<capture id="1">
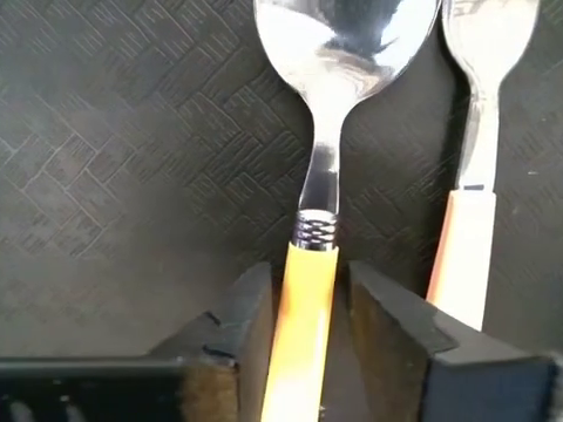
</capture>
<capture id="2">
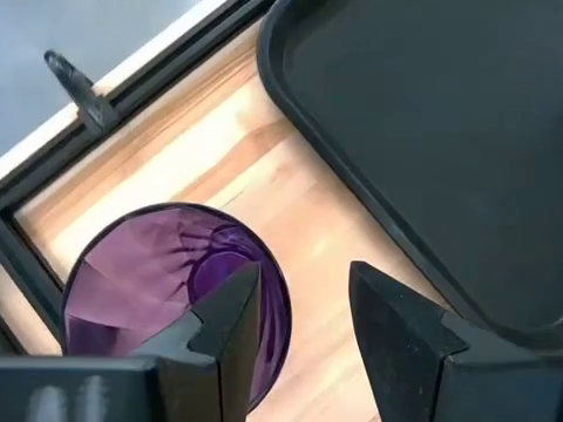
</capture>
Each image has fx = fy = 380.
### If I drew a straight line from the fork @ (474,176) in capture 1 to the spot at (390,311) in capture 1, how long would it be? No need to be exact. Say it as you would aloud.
Forty-seven millimetres.

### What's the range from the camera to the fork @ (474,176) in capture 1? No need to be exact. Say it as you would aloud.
Ninety-eight millimetres.

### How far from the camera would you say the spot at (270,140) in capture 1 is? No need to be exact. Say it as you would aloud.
One hundred four millimetres.

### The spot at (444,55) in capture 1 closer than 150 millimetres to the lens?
Yes.

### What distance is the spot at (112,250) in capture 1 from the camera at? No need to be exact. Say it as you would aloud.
One hundred fourteen millimetres.

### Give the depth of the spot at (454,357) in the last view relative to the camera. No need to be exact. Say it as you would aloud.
Fifty-nine millimetres.

